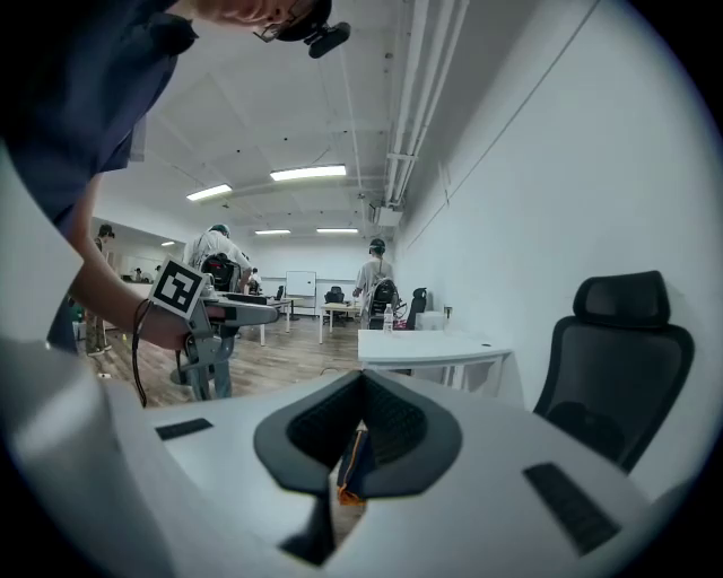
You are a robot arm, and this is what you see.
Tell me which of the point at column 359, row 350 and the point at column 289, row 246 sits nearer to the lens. The point at column 359, row 350 is closest.
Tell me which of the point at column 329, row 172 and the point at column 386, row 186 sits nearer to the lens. The point at column 329, row 172 is closest.
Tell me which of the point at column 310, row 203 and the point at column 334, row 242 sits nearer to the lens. The point at column 310, row 203 is closest.
